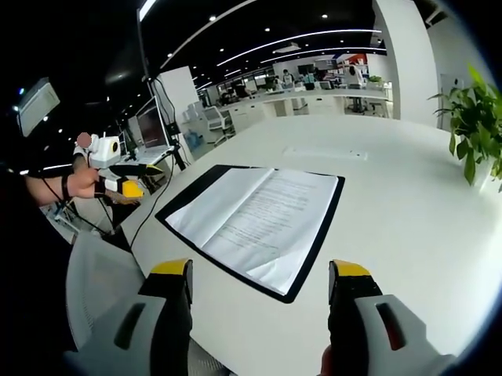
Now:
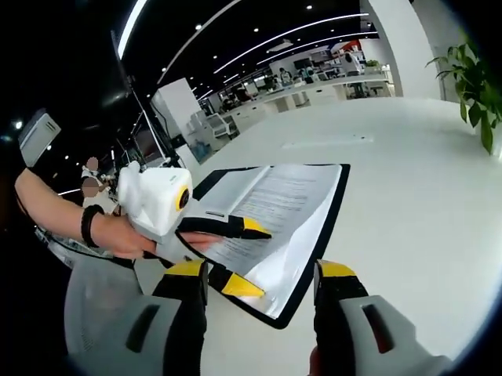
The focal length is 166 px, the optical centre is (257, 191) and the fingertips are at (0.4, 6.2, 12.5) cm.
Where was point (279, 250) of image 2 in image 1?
[287, 240]
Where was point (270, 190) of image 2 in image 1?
[275, 190]
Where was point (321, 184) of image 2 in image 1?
[321, 191]
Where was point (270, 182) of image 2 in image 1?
[275, 183]
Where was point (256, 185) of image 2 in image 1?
[262, 184]
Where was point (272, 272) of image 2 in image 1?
[279, 261]
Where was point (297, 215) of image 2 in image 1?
[300, 213]
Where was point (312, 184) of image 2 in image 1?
[313, 189]
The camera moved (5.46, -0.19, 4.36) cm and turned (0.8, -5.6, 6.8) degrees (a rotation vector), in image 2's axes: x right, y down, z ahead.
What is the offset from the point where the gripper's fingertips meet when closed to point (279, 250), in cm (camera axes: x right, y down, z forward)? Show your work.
Match in image 1: (287, 240)
Lens distortion: small
With the camera's turn undone = (287, 240) rotated by (-0.8, 5.6, -6.8) degrees = (310, 239)
Parallax in x = 310 − 279 = 31 px
Pixels from centre = 310 − 257 = 53 px
Depth = (focal length × move right − pixels from centre × move ahead) ÷ parallax = (166 × 5.46 − 53 × 4.36) ÷ 31 = (906.36 − 231.08) ÷ 31 = 675.28 ÷ 31 = 21.8 cm
Right of the camera ≈ 3.0 cm
Down from the camera ≈ 8.1 cm
From the fingertips = (right, down, depth) − fingertips = (3.0, 8.1, 21.8) − (0.4, 6.2, 12.5) = (2.6, 1.9, 9.3) cm
Would closing now pinch that exact spot? no
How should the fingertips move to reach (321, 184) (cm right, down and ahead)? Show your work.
Match in image 1: (321, 191)
Lens distortion: small
With the camera's turn undone = (321, 191) rotated by (-0.8, 5.6, -6.8) degrees = (340, 184)
Parallax in x = 340 − 321 = 19 px
Pixels from centre = 340 − 257 = 83 px
Depth = (focal length × move right − pixels from centre × move ahead) ÷ parallax = (166 × 5.46 − 83 × 4.36) ÷ 19 = (906.36 − 361.88) ÷ 19 = 544.48 ÷ 19 = 28.7 cm
Right of the camera ≈ 11.7 cm
Down from the camera ≈ -1.3 cm
From the fingertips = (right, down, depth) − fingertips = (11.7, -1.3, 28.7) − (0.4, 6.2, 12.5) = (11.3, -7.5, 16.2) cm
Would closing now pinch that exact spot? no
